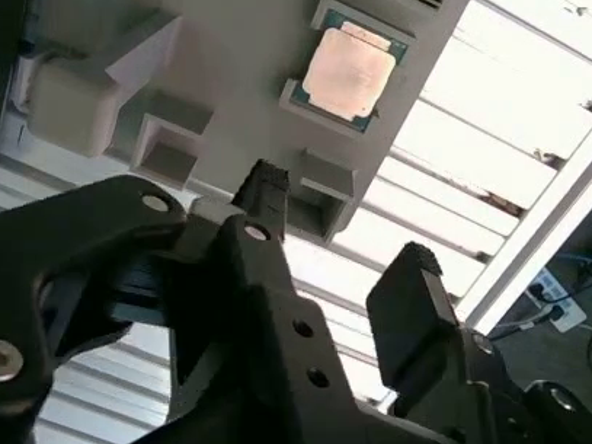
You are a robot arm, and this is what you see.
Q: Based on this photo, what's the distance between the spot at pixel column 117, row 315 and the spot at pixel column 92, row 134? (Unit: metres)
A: 0.131
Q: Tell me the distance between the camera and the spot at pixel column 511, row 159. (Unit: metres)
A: 0.365
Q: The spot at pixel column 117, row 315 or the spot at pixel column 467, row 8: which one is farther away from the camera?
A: spot at pixel column 467, row 8
